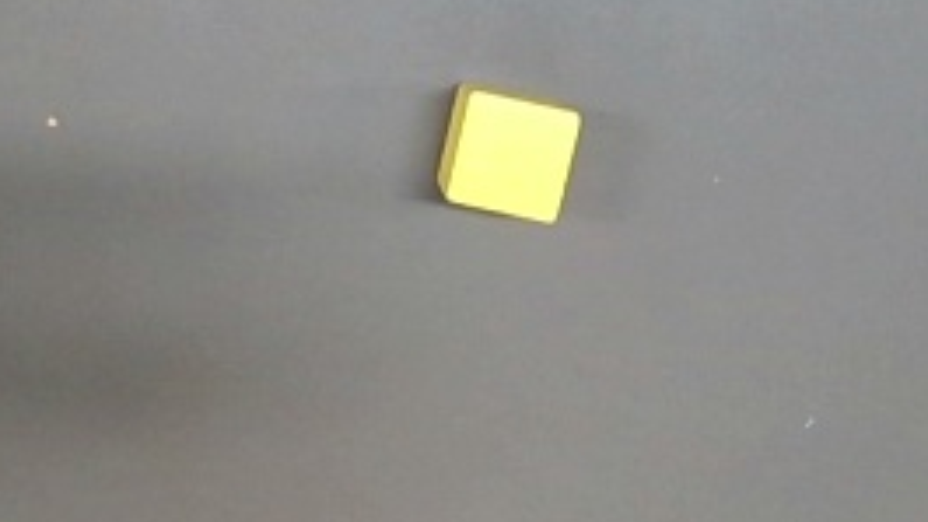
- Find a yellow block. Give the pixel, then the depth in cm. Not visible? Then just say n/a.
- x=506, y=155, 58.9 cm
